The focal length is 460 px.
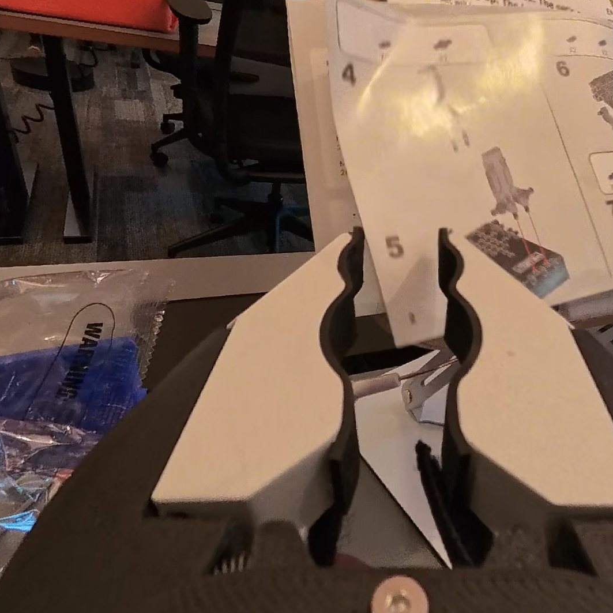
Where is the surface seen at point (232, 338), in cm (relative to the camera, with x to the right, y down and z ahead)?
(-1.3, 0.6, 9.7)

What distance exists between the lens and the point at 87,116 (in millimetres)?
2581

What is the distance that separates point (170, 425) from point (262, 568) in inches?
1.15

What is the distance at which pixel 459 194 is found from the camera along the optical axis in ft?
0.53

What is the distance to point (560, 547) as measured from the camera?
0.190 ft

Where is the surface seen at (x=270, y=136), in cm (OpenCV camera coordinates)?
(-8.2, -45.4, 125.2)

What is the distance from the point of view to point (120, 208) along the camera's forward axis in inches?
75.59

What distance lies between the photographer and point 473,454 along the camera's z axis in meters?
0.07

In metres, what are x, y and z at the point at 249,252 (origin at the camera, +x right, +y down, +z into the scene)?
(-0.186, -0.206, 1.776)

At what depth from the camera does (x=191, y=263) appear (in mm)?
473

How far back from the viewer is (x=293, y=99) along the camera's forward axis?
48.00 inches

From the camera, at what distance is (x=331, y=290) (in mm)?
106

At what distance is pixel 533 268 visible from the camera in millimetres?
161
